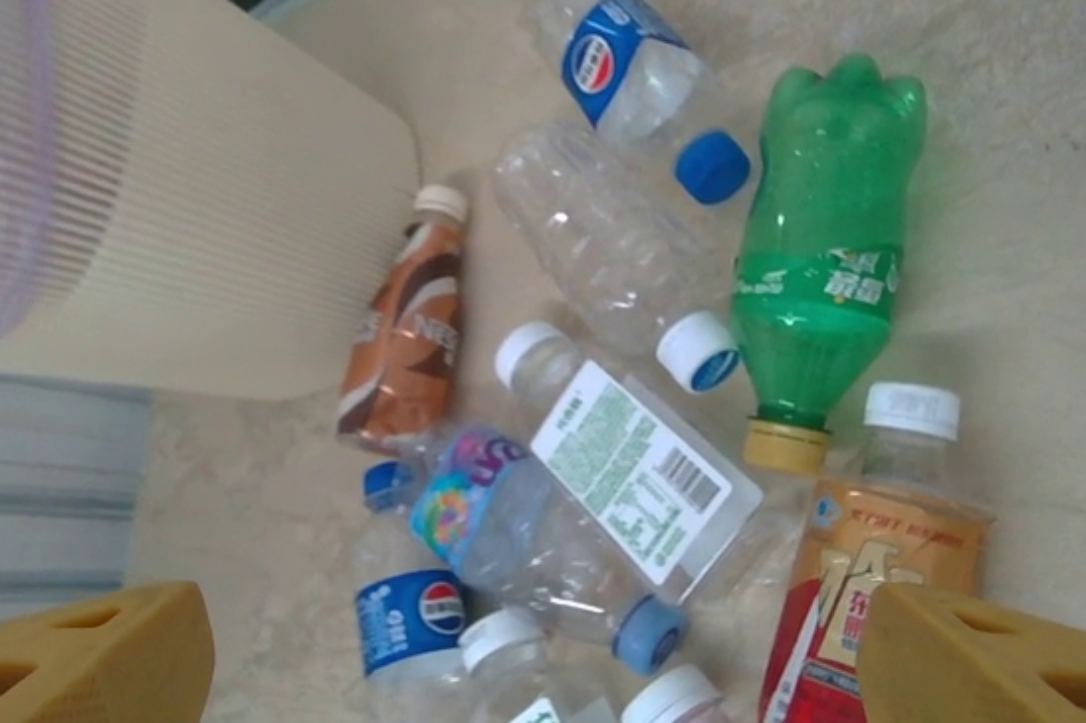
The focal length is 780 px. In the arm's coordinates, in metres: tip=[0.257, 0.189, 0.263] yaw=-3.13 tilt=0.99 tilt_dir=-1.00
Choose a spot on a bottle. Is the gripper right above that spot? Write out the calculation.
Bottle: pixel (843, 135)
Where the gripper would land: (984, 604)
Offset right in the image ≈ -0.010 m
Offset up in the image ≈ 0.168 m
Image right, in the arm's axes = (cos(yaw), sin(yaw)) = (cos(-3.13), sin(-3.13)) = (-1.000, -0.012)
Image up, in the arm's axes = (-sin(yaw), cos(yaw)) = (0.012, -1.000)
Move = offset right × image right + offset up × image up = -0.010 × (-1.000, -0.012) + 0.168 × (0.012, -1.000) = (0.012, -0.168) m
New position = tip + move = (0.257, 0.189) + (0.012, -0.168) = (0.269, 0.021) m
Distance to move = √(0.012² + (-0.168)²) = 0.168 m
Lined up (within 0.02 m)? 0.168 ≥ 0.02, so no
